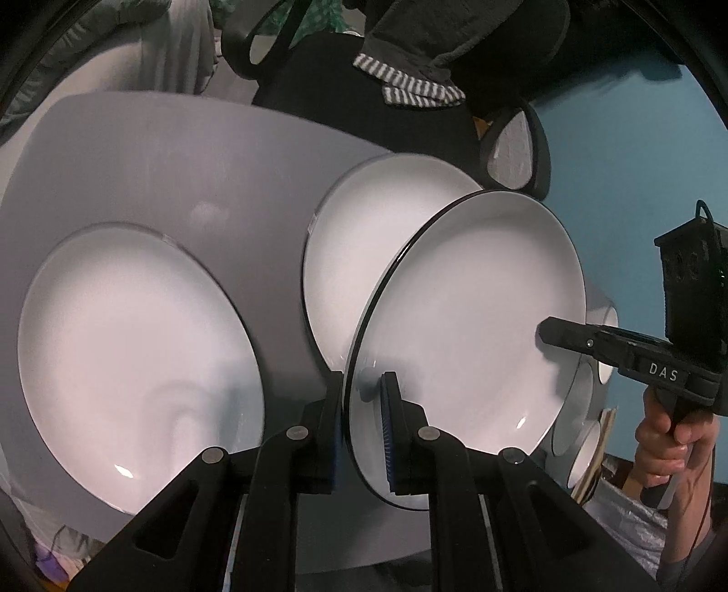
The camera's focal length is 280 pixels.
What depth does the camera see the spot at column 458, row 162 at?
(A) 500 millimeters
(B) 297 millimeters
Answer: (A)
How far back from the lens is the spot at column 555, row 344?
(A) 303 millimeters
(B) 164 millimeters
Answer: (B)
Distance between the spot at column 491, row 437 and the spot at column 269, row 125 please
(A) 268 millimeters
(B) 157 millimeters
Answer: (A)
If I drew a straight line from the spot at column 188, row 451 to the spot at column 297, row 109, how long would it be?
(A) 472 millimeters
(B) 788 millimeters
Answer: (A)
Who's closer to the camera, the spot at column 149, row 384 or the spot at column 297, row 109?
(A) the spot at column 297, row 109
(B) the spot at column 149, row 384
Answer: (B)
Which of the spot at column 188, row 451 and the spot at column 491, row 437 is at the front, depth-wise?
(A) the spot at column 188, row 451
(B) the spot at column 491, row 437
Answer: (A)
